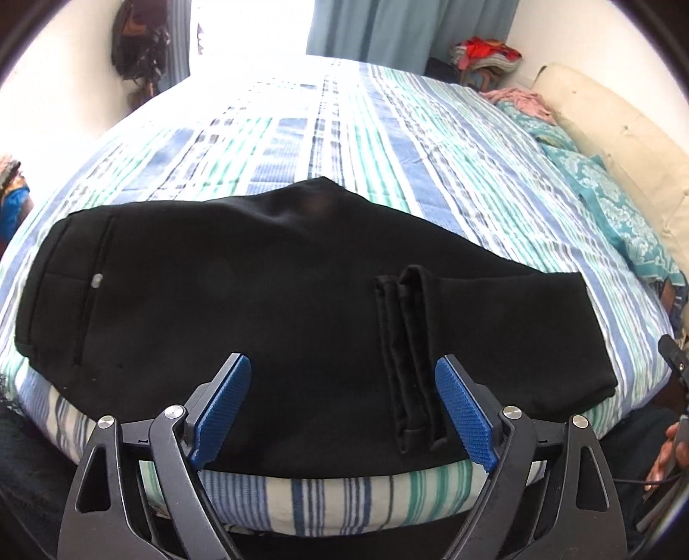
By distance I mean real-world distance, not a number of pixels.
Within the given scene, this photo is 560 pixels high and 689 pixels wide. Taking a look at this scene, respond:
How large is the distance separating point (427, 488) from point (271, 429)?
0.357 ft

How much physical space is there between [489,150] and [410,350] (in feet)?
2.27

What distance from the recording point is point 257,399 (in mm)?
141

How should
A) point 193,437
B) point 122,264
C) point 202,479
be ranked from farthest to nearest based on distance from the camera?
point 122,264 → point 202,479 → point 193,437

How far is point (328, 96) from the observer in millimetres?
574

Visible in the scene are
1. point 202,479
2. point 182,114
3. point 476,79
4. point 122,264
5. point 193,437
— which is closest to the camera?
point 193,437

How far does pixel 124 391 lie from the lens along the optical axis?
0.12 metres

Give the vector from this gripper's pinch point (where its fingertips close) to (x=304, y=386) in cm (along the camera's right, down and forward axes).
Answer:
(-2.2, 2.6, 2.1)

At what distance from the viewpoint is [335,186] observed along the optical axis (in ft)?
0.80

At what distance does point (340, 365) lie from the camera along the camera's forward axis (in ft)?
0.54

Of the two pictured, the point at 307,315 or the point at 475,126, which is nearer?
the point at 307,315

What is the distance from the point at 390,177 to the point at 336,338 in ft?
0.86

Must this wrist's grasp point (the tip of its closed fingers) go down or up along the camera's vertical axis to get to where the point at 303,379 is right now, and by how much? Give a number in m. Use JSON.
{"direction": "down", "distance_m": 0.023}

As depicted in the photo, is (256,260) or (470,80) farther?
(470,80)

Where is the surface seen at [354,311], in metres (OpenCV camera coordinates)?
(0.009, 0.019, 0.189)

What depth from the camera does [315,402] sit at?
0.481 feet

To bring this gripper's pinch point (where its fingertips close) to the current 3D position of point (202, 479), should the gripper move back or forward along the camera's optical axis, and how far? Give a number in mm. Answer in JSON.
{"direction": "back", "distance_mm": 20}

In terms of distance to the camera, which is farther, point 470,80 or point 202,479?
point 470,80

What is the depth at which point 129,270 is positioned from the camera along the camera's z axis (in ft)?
0.49

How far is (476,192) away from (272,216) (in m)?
0.34

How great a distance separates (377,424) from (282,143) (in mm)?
388

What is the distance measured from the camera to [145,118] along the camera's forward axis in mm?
424

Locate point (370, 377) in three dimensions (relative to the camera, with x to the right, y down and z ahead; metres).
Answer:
(0.018, 0.059, 0.163)

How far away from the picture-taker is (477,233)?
0.30 meters

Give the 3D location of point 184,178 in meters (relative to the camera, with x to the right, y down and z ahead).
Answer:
(-0.210, -0.141, 0.288)

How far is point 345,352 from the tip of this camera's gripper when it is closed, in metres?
0.04

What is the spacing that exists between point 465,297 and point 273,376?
0.552 feet
